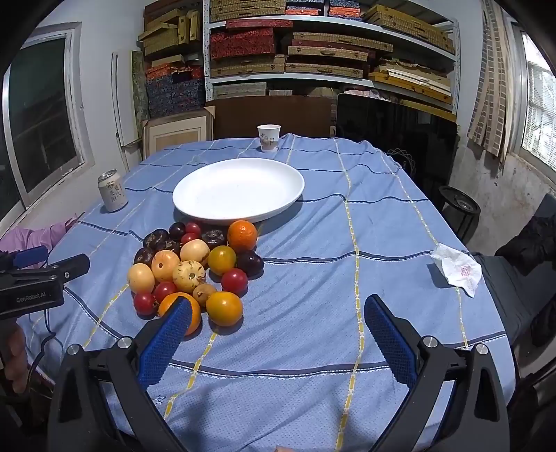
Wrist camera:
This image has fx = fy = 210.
Okay, the spot at (201,109) versus the spot at (260,419): which one's closer to the camera? Answer in a sentence.
Between the spot at (201,109) and the spot at (260,419), the one closer to the camera is the spot at (260,419).
How far away does the spot at (402,93) sit from the point where this was shot? No need to be exact. Answer in a sentence.
Along the camera's viewing axis, the spot at (402,93) is 1.08 m out.
I want to know how far the spot at (374,119) is from the camera. No need to be exact. Answer in a sentence.
Looking through the camera, the spot at (374,119) is about 1.15 m away.
